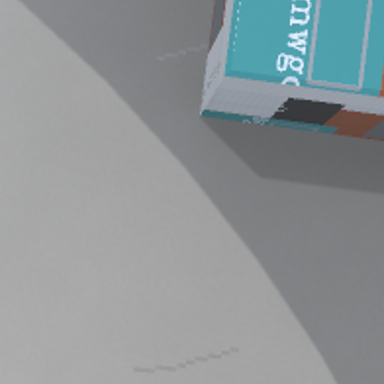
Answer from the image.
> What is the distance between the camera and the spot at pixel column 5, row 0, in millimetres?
172 mm.
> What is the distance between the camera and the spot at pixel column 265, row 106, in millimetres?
163 mm.
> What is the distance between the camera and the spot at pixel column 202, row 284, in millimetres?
169 mm.
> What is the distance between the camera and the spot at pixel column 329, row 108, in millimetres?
160 mm.
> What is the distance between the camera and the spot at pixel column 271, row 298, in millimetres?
170 mm.
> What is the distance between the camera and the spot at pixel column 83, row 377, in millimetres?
164 mm.
